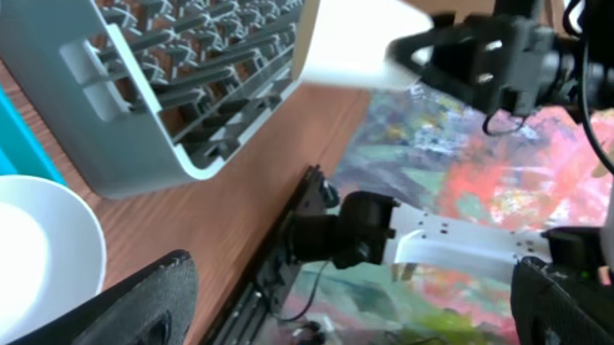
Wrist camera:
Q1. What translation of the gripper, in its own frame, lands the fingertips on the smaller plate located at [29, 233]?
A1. 9.1 inches left; 4.7 inches down; 5.9 inches forward.

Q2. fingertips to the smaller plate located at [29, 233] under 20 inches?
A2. Yes.

